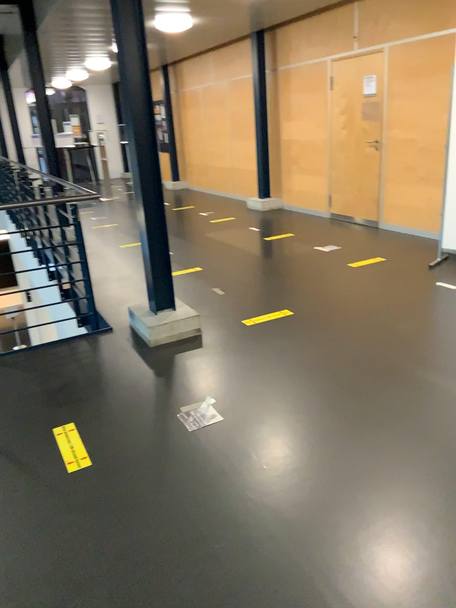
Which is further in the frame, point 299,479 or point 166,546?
point 299,479

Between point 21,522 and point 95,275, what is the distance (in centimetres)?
328

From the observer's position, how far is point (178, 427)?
8.11 ft

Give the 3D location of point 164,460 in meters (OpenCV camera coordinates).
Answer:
(-0.28, 0.72, 2.23)

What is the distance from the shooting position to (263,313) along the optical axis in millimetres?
3785

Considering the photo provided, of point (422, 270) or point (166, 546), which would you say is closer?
point (166, 546)

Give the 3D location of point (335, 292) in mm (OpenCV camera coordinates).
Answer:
(892, -43, 4168)

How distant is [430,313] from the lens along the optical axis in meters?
3.62

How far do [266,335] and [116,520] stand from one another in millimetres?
1792

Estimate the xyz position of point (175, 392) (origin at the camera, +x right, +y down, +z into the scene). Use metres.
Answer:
(-0.29, 0.53, 2.81)

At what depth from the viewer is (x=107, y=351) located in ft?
11.1

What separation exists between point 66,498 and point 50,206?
2002 millimetres

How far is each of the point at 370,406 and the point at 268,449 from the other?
1.99 feet

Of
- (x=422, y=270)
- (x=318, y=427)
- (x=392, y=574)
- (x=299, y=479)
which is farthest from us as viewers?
(x=422, y=270)

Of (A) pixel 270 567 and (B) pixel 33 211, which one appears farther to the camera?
(B) pixel 33 211

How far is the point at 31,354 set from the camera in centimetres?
340

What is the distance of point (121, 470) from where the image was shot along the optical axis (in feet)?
7.15

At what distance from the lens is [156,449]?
91.0 inches

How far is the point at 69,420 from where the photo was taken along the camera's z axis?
8.45 ft

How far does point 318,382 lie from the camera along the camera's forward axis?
279cm

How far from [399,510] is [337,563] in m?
0.34

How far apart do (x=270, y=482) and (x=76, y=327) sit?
2.11 meters

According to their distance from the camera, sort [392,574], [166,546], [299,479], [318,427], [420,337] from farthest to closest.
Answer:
[420,337] → [318,427] → [299,479] → [166,546] → [392,574]
